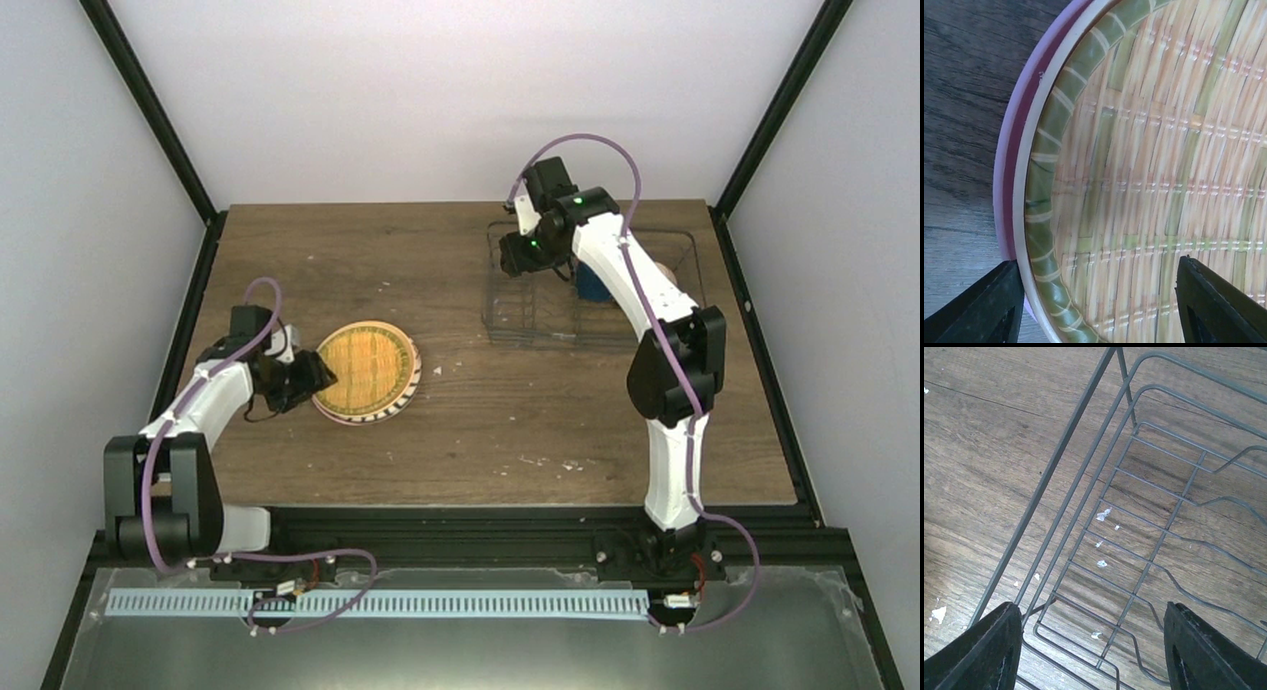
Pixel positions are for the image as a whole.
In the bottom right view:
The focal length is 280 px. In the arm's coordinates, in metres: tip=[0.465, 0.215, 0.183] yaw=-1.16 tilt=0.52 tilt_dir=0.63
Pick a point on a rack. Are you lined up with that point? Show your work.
Rack: at (1147, 568)
Where the gripper would land: (1114, 568)
Error right in the picture ≈ 0.029 m
Error up in the picture ≈ 0.003 m
Picture right, in the arm's axes = (cos(yaw), sin(yaw)) = (cos(-1.16), sin(-1.16)) = (0.399, -0.917)
Picture up, in the arm's axes = (-sin(yaw), cos(yaw)) = (0.917, 0.399)
Move = error right × picture right + error up × picture up = 0.029 × (0.399, -0.917) + 0.003 × (0.917, 0.399) = (0.014, -0.025) m
Goal = tip + move = (0.465, 0.215) + (0.014, -0.025) = (0.479, 0.190) m
Length of the move = √(0.014² + (-0.025)²) = 0.029 m
Lined up (within 0.02 m)? 0.029 ≥ 0.02, so no
